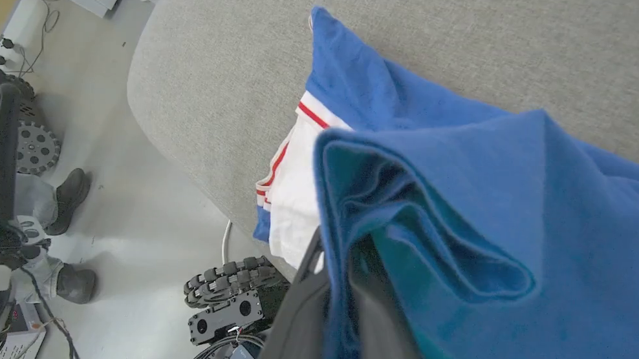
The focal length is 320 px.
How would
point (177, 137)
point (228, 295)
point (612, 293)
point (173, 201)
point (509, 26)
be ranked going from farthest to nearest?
point (173, 201)
point (228, 295)
point (177, 137)
point (509, 26)
point (612, 293)

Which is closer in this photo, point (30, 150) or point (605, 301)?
point (605, 301)

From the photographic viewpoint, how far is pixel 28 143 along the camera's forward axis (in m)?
1.400

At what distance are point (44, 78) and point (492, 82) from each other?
2.364 meters

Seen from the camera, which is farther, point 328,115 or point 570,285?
point 328,115

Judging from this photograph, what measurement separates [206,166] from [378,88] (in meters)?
0.228

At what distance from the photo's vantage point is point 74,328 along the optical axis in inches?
44.61

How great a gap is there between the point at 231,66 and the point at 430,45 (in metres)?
0.234

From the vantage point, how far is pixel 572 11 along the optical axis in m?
0.185

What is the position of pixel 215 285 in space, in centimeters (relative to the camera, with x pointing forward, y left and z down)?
(56.0, 18.4, 18.8)

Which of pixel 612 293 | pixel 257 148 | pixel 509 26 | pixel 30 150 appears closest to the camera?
pixel 612 293

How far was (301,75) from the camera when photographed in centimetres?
30.8

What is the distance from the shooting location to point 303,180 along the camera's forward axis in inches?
9.83

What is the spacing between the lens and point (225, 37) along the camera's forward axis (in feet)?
1.316

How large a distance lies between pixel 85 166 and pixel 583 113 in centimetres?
162.7

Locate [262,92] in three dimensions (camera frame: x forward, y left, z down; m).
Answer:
(0.339, 0.056, -0.088)

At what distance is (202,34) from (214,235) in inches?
22.34

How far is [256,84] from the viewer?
34.9 centimetres

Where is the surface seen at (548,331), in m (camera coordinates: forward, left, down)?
(0.148, -0.120, 0.079)

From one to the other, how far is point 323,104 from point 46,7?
8.877 ft

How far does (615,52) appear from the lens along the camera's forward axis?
0.166 m

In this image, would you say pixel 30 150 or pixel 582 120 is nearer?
pixel 582 120

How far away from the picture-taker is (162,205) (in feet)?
3.359
